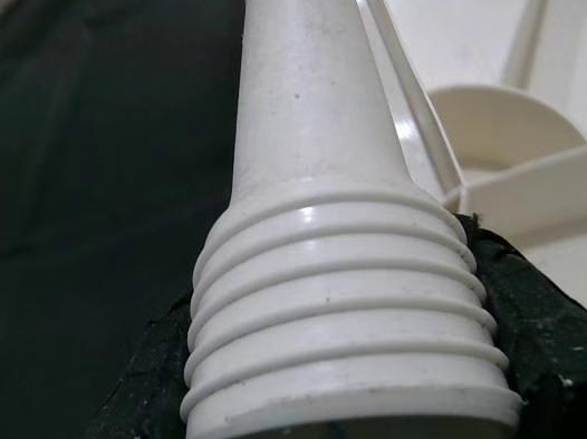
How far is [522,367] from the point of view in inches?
2.42

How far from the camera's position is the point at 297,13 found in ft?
0.351

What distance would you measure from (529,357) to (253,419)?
1.50 inches

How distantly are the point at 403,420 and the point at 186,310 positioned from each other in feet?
0.142

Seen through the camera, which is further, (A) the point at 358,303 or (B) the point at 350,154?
(B) the point at 350,154

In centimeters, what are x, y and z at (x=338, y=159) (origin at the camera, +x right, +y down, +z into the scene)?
(0.8, -1.0, 7.7)

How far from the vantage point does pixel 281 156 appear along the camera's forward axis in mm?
79

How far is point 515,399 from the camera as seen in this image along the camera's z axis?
5.9cm

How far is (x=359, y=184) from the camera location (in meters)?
0.066

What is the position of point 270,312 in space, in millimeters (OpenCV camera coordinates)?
(-3, 12, 57)

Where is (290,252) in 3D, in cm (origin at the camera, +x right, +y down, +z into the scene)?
(0.0, 0.5, 6.1)

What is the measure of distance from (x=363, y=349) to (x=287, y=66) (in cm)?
6.4

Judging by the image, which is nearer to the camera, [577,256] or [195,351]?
[195,351]

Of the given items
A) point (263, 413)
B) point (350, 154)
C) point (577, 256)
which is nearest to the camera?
point (263, 413)

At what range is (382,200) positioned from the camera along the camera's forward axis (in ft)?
0.220

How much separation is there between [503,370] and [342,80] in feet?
0.201

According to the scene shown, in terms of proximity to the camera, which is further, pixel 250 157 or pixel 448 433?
pixel 250 157

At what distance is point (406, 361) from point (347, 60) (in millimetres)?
68

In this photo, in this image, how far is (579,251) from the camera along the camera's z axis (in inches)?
5.31

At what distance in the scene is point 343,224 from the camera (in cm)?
6.2

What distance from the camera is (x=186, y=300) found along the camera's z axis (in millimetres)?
84

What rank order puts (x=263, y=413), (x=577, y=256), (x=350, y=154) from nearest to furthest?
(x=263, y=413)
(x=350, y=154)
(x=577, y=256)

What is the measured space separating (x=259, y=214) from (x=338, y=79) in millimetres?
41
